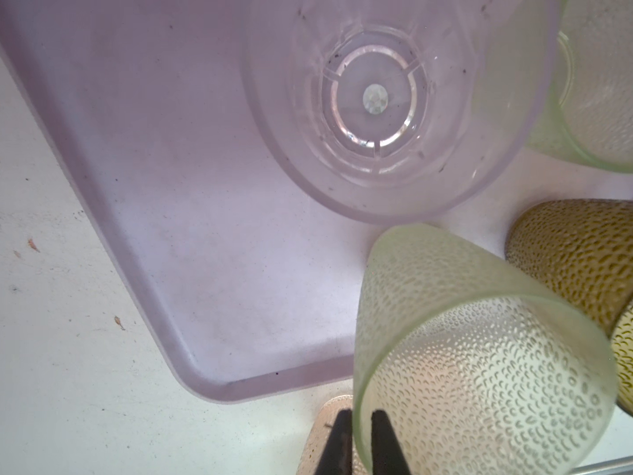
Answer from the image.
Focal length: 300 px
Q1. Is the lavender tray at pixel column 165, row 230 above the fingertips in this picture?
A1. Yes

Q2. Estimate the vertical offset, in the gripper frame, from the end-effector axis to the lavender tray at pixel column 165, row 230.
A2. Up 2.4 centimeters

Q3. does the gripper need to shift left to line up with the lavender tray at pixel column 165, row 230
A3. Yes

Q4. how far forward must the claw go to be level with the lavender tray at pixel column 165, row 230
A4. Approximately 10.6 centimeters

